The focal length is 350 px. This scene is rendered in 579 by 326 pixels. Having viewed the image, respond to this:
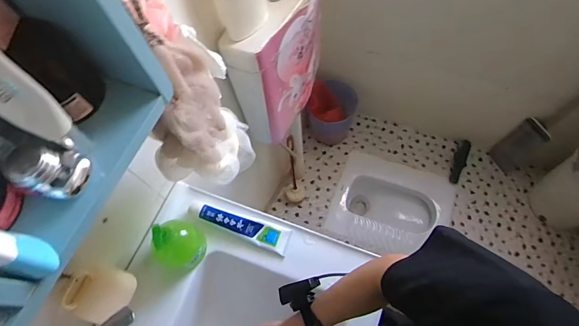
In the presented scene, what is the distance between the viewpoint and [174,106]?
1.393 feet

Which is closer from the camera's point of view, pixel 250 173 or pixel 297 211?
pixel 250 173

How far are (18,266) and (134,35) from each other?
0.207 metres

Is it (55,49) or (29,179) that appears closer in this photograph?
(29,179)

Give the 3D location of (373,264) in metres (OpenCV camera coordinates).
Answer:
(0.124, 0.150, 0.516)

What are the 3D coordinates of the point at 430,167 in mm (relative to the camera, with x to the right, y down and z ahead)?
(639, 20, 1580)

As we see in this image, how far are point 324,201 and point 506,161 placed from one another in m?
0.814

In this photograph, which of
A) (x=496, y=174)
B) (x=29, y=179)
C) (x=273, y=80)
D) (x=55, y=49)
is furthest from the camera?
(x=496, y=174)

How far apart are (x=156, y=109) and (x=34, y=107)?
0.108 metres

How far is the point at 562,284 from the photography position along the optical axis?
1.301m

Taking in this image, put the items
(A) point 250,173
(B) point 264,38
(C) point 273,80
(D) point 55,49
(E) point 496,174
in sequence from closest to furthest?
(D) point 55,49, (B) point 264,38, (C) point 273,80, (A) point 250,173, (E) point 496,174

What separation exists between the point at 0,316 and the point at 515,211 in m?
1.649

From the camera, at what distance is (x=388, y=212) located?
65.32 inches

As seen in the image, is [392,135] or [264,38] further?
[392,135]

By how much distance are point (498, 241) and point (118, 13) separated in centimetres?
154.0

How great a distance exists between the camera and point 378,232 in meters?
1.492

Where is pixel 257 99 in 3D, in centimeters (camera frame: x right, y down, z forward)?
(-7.4, -15.0, 85.1)

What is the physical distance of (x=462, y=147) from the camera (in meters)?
1.559

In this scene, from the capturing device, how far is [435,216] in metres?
1.534

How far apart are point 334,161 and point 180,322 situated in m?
1.062

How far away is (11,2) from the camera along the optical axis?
1.040 feet

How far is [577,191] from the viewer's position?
3.665 ft

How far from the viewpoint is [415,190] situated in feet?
5.232
